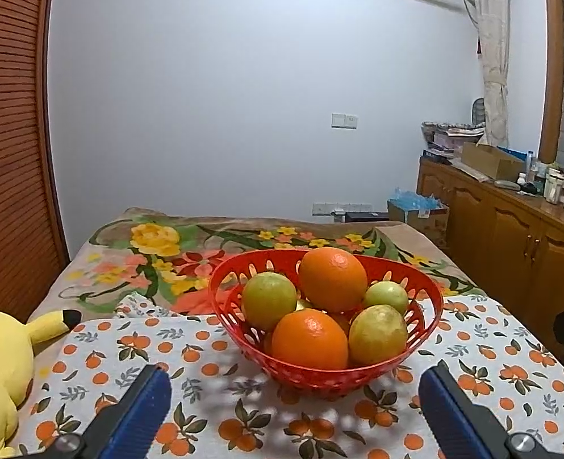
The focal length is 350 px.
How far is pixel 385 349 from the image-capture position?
301 mm

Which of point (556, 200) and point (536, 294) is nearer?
point (536, 294)

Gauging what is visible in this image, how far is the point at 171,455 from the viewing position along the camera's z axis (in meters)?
0.259

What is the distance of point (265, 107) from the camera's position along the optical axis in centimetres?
207.6

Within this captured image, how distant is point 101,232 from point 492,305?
1320mm

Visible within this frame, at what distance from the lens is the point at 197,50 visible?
1.881m

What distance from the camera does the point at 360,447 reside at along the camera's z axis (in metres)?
0.273

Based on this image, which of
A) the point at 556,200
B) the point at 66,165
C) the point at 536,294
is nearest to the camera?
the point at 536,294

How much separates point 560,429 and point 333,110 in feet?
6.982

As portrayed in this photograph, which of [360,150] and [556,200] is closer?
[556,200]

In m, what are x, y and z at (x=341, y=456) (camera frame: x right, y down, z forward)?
(0.052, 0.203, 0.264)

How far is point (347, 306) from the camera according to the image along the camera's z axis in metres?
0.399

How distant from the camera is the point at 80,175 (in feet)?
6.685

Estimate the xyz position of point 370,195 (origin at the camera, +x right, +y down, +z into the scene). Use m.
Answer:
(0.614, -0.246, 2.385)

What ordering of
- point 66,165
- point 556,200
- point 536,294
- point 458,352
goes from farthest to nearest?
1. point 66,165
2. point 556,200
3. point 536,294
4. point 458,352

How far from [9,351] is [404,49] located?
2484mm

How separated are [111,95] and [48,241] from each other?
1212mm

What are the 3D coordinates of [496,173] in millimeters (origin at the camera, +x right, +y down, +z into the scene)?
(1115, -326, 1573)

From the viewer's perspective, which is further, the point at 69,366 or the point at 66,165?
the point at 66,165

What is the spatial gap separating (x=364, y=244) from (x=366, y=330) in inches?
43.97

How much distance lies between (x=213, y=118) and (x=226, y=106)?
110 mm

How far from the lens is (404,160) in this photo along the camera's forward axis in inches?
90.95

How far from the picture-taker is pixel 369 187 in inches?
92.87
